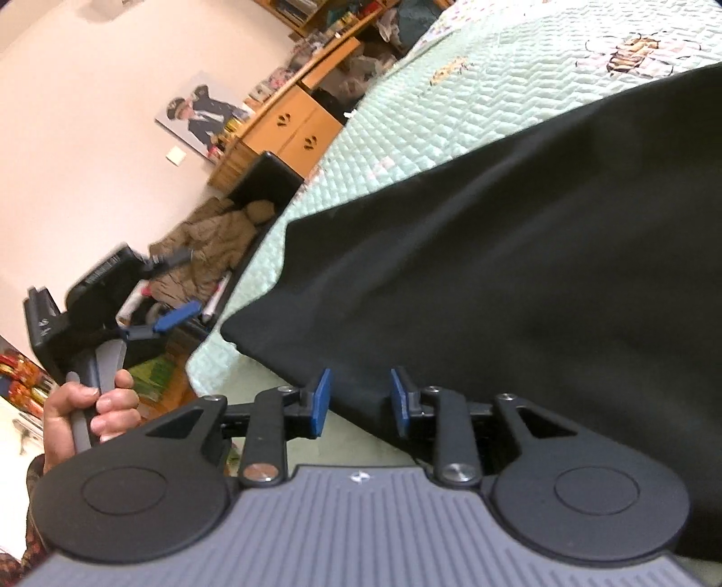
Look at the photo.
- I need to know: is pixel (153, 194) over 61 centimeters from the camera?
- yes
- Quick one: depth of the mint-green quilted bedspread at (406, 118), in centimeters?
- 49.9 centimeters
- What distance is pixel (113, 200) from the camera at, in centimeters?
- 131.1 centimeters
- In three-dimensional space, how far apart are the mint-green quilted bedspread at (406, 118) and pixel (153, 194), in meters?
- 1.493 meters
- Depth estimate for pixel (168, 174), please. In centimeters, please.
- 148.0 centimeters
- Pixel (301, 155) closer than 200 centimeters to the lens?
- yes
